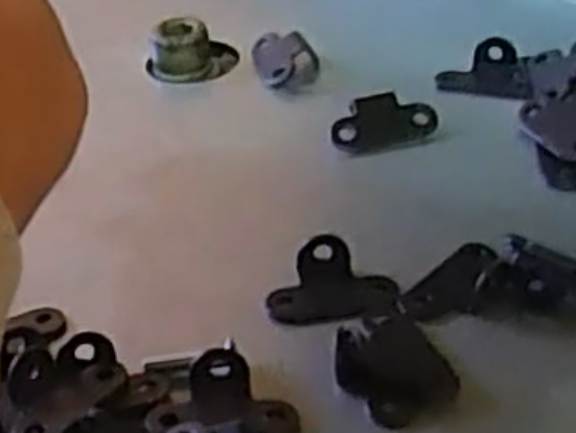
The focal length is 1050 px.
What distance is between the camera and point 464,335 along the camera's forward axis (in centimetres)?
22.5

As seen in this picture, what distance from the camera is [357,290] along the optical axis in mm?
238

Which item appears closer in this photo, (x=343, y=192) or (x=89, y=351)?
(x=89, y=351)

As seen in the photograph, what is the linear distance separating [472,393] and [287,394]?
3.6cm

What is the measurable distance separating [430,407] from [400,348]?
0.01 m

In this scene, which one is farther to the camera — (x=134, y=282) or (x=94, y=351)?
(x=134, y=282)

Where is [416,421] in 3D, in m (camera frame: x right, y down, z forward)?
(0.025, 0.040, 0.205)

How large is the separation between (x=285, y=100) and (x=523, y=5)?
0.10 m

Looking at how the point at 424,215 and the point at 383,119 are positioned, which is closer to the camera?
the point at 424,215

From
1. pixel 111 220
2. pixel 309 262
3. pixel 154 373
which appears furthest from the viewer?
pixel 111 220

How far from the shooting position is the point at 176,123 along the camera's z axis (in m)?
0.31

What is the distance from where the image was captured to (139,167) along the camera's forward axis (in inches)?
11.22

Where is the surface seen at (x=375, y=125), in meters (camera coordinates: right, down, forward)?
(0.024, -0.025, 0.290)

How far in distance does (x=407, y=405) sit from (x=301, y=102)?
0.421 ft

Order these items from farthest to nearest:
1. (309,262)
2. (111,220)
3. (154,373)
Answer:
1. (111,220)
2. (309,262)
3. (154,373)

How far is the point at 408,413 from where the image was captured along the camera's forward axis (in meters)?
0.21

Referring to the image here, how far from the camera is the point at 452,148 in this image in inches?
11.20

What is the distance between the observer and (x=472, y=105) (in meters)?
0.30

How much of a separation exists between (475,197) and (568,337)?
2.22 inches

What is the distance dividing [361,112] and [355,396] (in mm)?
103

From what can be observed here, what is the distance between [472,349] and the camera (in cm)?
22.2

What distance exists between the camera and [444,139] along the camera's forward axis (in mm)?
288

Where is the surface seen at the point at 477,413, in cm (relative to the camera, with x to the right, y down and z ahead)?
(3.6, 3.8, 20.5)
